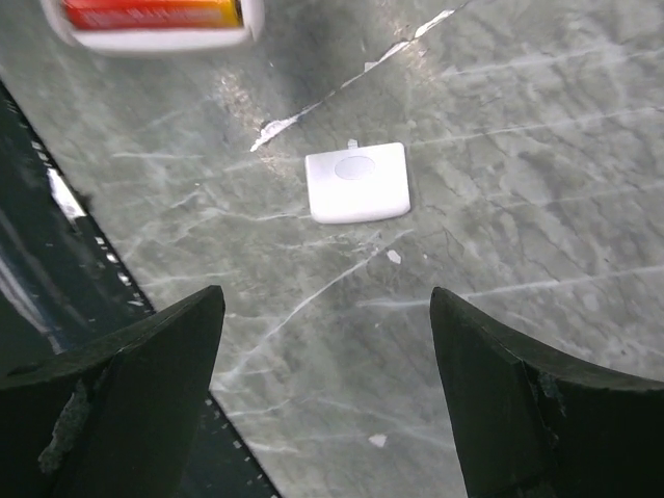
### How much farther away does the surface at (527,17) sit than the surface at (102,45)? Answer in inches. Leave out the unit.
2.7

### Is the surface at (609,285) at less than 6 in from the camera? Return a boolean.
false

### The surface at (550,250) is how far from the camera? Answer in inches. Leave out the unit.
7.7

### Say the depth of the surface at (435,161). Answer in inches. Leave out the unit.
7.7

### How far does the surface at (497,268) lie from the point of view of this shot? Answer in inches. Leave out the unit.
7.9

